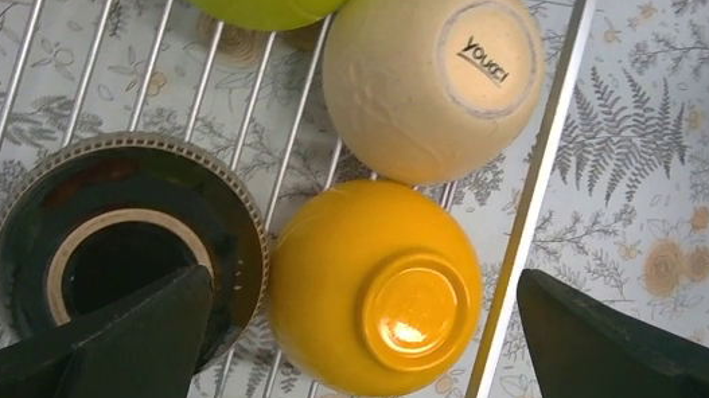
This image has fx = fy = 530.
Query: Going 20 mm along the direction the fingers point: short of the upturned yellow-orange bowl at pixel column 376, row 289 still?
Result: yes
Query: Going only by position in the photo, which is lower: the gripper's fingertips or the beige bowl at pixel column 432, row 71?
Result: the gripper's fingertips
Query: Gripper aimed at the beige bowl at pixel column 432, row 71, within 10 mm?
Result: no
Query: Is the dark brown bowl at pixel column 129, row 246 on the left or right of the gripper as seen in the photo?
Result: left
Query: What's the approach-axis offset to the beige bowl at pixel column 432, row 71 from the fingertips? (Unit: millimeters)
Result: 99 mm
